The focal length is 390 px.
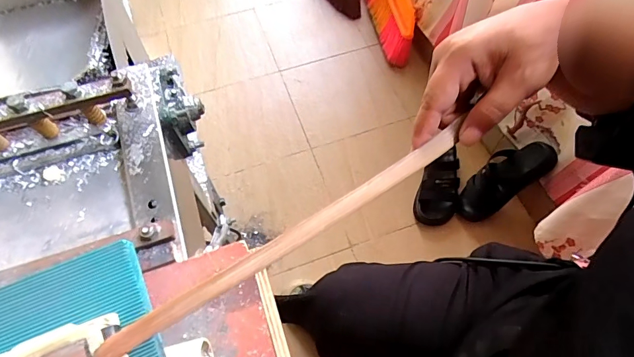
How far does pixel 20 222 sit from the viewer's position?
38.2 cm

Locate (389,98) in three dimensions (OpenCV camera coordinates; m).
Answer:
(0.233, -0.256, 1.236)

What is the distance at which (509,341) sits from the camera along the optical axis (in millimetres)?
313

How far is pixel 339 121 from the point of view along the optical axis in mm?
1178

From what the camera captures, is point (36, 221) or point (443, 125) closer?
point (443, 125)

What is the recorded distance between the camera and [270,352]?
0.301 meters

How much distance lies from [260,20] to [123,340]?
1.347 metres

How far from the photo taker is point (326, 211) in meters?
0.262

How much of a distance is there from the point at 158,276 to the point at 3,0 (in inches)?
22.73

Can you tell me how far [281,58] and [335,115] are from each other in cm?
30.1

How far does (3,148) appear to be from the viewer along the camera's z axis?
416 mm

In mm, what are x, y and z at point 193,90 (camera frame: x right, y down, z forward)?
(-405, -289, 1308)

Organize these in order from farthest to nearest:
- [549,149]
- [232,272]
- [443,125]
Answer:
[549,149], [443,125], [232,272]

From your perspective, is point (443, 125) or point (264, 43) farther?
point (264, 43)

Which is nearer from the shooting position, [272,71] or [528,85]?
[528,85]

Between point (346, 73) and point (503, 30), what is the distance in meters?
1.058

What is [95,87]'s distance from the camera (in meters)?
0.396

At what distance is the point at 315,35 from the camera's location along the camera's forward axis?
1.345 meters

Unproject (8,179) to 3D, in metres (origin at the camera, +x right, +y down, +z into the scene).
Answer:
(-0.309, 0.001, 0.405)

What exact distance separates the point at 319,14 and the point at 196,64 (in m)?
0.473

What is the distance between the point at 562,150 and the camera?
84.1 centimetres

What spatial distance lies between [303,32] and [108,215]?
112.5cm

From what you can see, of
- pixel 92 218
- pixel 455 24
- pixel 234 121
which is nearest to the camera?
pixel 92 218
